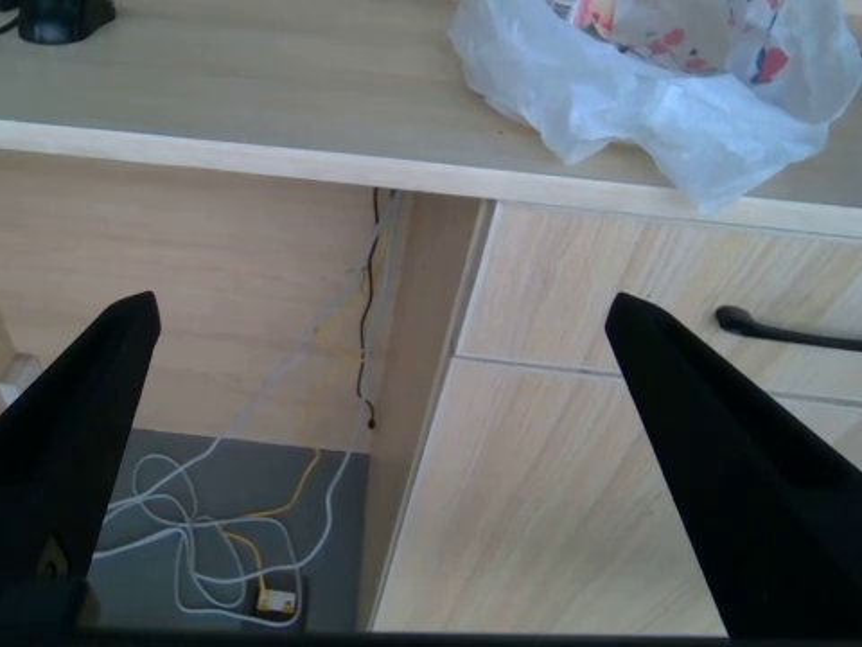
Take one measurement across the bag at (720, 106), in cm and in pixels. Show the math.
Real size ≈ 21.6 cm
Endpoints: (492, 106), (846, 106)
Apparent size = 846 - 492 = 354 px
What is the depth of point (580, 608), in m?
0.72
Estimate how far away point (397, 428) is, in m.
0.73
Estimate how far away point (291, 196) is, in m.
0.91
